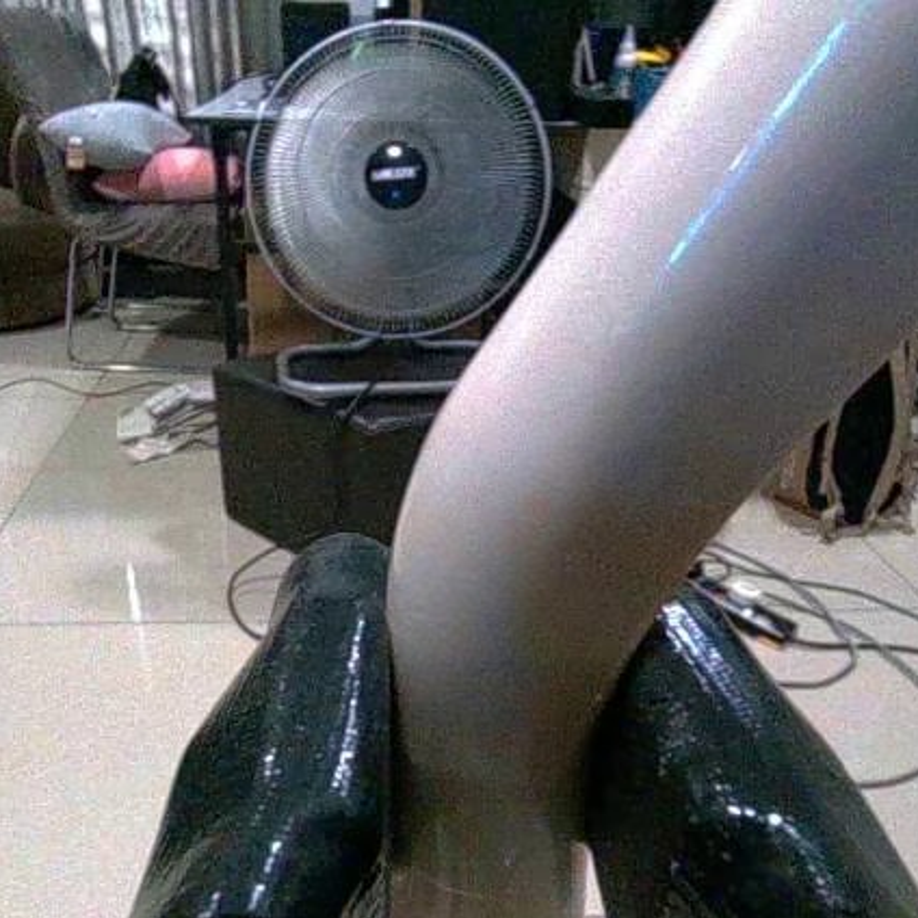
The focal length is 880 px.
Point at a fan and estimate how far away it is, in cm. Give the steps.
Location: (395, 178)
Edges: (250, 213), (548, 200)
Size in pixels = √((548 - 250)² + (213 - 200)²) = 298 px
Actual size ≈ 42.4 cm
Depth = focal length · actual size / size in pixels = 880 · 42.4 / 298 = 125.2 cm
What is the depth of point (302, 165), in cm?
122.4
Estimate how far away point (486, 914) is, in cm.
8.2
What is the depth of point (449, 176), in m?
1.226
